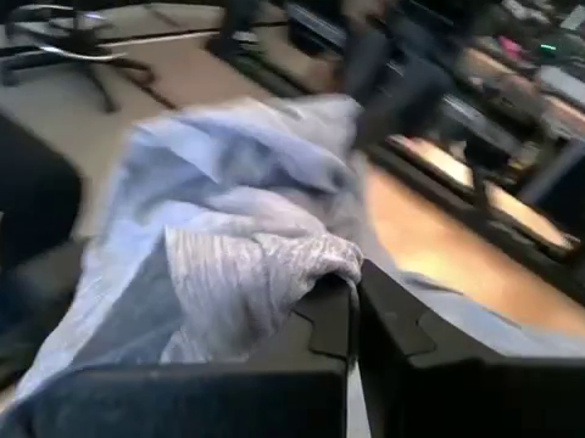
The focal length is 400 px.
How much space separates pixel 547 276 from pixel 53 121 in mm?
1585

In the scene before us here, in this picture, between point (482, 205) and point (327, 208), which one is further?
point (482, 205)

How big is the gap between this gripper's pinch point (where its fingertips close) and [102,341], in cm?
8.2

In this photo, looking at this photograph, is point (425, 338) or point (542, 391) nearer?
point (542, 391)

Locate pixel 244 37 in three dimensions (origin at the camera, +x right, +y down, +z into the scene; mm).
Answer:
(-74, -281, 610)

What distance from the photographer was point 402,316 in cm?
7.1

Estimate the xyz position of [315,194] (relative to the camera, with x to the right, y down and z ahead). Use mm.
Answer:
(10, -11, 167)

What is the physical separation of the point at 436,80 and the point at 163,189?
0.16 meters

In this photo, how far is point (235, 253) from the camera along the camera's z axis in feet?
0.39

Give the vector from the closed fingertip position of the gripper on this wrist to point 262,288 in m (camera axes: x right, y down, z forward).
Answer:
(-0.023, 0.001, 0.003)

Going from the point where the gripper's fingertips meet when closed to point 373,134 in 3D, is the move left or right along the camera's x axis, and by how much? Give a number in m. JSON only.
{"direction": "right", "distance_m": 0.034}

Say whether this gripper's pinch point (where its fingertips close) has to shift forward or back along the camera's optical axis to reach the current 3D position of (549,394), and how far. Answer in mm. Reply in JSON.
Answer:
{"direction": "back", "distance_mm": 75}

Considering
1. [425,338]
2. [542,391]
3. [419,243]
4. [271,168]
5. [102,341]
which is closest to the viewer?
[542,391]

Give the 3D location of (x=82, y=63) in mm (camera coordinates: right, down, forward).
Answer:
(-887, -657, 1688)

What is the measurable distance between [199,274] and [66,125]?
159.1cm

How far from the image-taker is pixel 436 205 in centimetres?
54.9

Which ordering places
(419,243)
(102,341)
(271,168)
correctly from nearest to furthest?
(102,341) < (271,168) < (419,243)

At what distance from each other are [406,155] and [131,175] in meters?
0.48

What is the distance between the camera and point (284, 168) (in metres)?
0.17

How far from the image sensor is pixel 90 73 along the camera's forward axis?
1.70m

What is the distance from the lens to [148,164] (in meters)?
0.17

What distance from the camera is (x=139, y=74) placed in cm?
187.8

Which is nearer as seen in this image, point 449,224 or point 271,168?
point 271,168

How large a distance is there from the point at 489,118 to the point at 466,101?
18 mm

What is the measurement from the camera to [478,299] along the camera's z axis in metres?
0.43

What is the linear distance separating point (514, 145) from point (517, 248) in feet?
1.10

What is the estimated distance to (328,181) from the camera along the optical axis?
16.6 centimetres
